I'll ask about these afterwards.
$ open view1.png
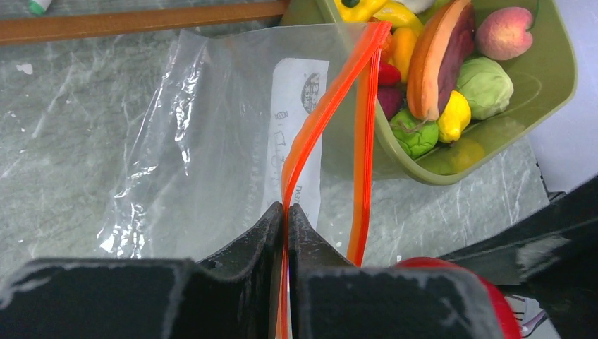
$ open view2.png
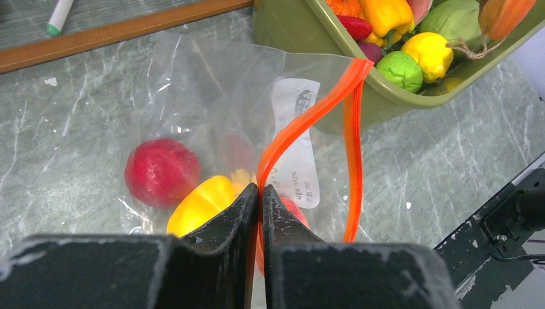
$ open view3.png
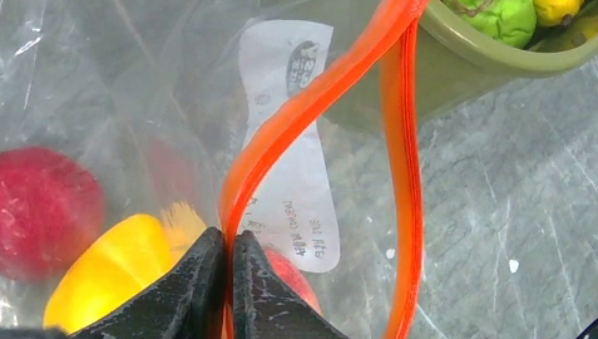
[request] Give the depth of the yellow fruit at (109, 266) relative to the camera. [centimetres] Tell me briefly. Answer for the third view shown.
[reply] The depth is 26.7 cm.
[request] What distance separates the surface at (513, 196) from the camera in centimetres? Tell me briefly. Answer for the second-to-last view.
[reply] About 46.4 cm from the camera.
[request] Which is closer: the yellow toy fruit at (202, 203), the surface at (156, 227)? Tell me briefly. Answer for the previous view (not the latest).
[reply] The yellow toy fruit at (202, 203) is the nearer one.
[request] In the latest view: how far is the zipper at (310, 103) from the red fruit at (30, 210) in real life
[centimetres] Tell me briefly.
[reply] My estimate is 19.7 cm.
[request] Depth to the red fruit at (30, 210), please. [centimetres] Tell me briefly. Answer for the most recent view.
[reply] Roughly 27.0 cm from the viewpoint.
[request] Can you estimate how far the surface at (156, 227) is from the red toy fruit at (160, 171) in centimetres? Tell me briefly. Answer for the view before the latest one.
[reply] My estimate is 7.6 cm.
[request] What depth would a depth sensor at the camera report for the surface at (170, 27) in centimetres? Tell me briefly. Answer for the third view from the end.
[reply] 35.1 cm, roughly.
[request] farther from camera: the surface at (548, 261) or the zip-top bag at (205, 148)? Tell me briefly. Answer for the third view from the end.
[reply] The zip-top bag at (205, 148), it's more distant.
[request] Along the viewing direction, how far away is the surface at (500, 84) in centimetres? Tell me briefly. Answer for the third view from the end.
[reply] That's 43.3 cm.
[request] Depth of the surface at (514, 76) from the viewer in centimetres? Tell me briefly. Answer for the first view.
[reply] It's roughly 46.9 cm from the lens.
